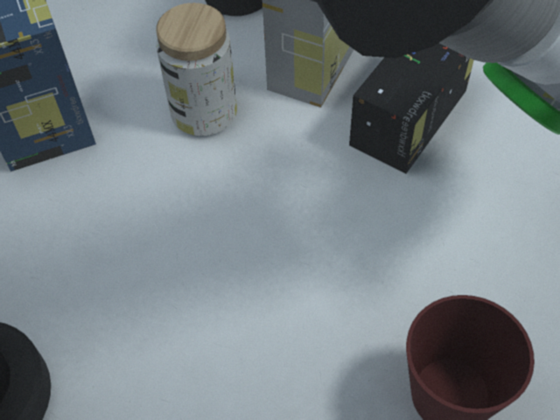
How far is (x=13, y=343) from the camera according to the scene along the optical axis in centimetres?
63.1

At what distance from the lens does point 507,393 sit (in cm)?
58.1

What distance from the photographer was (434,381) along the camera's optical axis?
63.8 cm

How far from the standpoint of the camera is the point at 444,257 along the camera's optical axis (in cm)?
70.6

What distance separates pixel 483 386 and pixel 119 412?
294 millimetres

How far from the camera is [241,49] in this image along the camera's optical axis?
85.7cm

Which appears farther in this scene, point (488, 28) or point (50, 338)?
point (50, 338)

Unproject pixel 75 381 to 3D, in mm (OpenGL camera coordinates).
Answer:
(-169, -141, -650)

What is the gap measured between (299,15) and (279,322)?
277 mm

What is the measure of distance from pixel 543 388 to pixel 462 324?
9.4cm

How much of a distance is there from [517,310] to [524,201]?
0.115m

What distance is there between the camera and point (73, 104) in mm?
732

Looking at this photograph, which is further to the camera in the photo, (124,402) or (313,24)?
(313,24)

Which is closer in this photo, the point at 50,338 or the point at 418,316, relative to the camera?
the point at 418,316

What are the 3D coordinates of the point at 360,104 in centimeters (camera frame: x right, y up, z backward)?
(7.3, 9.7, -72.1)

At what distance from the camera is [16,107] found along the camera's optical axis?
70.8 centimetres

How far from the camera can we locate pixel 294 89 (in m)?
0.802
